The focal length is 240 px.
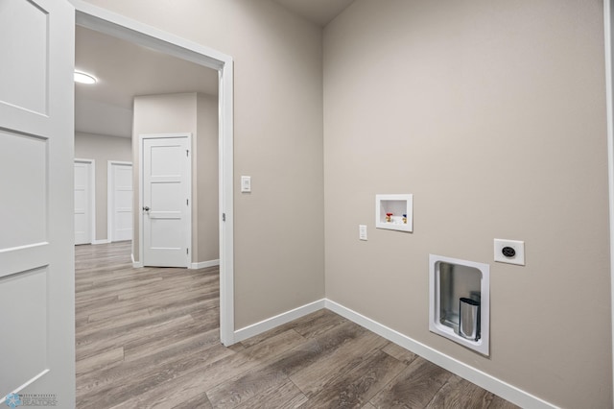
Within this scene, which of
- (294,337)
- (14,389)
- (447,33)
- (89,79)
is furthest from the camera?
(89,79)

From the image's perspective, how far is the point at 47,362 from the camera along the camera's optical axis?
3.53ft

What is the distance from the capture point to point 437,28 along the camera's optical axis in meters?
1.49

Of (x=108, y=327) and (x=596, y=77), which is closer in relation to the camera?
(x=596, y=77)

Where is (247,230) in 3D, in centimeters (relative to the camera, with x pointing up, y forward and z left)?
(-20, 184, 45)

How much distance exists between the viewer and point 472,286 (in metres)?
1.46

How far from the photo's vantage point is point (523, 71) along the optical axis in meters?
1.17

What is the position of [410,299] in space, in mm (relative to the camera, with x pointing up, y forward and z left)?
(-649, 1665, -708)

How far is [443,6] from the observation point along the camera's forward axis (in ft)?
4.78

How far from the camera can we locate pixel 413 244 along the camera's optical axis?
64.6 inches

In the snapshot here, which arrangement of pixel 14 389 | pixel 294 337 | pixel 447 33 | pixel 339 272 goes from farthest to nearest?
pixel 339 272, pixel 294 337, pixel 447 33, pixel 14 389

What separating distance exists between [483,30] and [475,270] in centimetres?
133

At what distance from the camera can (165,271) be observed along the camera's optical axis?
365cm

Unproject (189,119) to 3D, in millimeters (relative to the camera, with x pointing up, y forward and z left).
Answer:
(1335, 3811, 1848)

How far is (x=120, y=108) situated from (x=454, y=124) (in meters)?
5.21

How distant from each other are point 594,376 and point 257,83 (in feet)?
8.10

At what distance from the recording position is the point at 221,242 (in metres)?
1.74

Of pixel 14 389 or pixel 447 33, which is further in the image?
pixel 447 33

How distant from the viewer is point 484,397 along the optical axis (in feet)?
4.15

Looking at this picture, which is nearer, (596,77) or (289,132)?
(596,77)

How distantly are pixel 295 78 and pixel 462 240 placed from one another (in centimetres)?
179

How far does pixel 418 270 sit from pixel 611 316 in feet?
2.63

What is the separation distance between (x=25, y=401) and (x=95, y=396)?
0.35 metres
